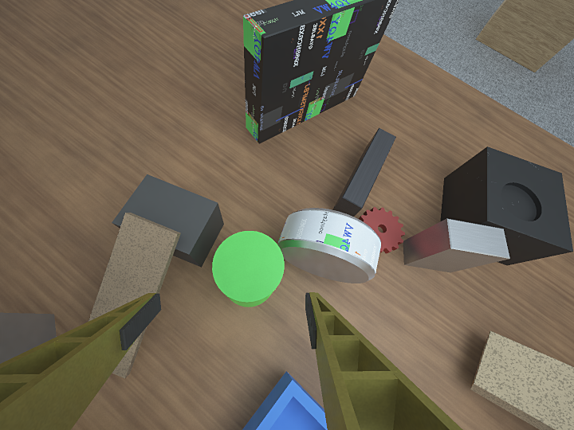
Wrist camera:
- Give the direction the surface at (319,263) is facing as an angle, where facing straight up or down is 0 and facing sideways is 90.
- Approx. 90°.
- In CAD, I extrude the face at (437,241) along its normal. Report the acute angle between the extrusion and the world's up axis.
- Approx. 90°.
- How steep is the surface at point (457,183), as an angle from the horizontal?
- Approx. 90°.
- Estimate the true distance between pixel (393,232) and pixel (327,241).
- Approx. 13 cm.
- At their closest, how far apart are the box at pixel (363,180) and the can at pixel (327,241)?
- Approx. 4 cm.
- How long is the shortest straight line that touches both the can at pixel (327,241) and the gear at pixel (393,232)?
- Approx. 2 cm.
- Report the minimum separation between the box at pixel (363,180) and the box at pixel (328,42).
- Approx. 7 cm.
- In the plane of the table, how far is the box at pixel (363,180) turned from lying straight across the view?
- Approx. 61°.
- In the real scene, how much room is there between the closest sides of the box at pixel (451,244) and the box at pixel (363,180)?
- Approx. 6 cm.
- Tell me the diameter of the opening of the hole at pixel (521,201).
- Approx. 4 cm.
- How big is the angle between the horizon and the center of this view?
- Approx. 67°.
